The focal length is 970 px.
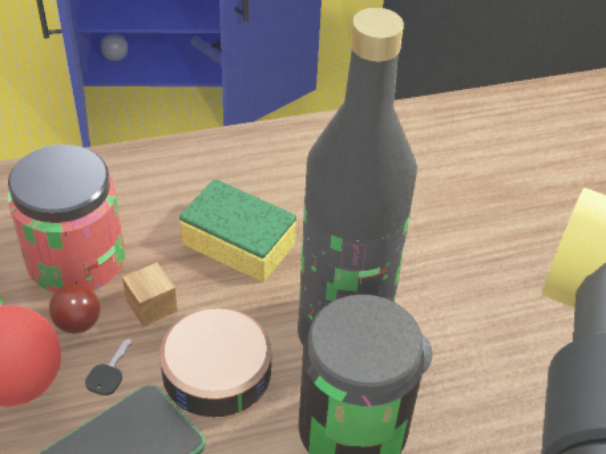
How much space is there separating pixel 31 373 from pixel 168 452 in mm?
113

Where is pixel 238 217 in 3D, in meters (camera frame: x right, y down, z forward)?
(-0.055, -0.008, 0.830)

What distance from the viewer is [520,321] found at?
81.0cm

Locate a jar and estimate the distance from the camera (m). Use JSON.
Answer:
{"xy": [67, 217], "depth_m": 0.745}

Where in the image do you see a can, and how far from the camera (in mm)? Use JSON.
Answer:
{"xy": [215, 363], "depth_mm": 728}

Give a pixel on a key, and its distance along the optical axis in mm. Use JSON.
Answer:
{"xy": [106, 375], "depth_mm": 755}

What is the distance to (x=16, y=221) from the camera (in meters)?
0.762

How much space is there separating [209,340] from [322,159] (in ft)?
0.610

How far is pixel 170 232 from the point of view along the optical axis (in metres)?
0.864

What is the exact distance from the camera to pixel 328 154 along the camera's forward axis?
635mm

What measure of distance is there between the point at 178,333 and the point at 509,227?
32.9 centimetres

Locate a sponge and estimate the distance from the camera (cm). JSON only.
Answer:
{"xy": [238, 228], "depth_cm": 82.0}

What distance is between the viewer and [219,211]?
0.833 metres

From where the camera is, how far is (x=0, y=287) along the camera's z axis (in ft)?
2.674

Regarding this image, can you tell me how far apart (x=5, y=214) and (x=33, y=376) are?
22.0 centimetres

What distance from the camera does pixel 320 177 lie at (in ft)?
2.108

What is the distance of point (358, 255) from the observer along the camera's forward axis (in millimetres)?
673

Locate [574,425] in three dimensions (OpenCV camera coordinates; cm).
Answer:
(11.1, 8.1, 38.7)
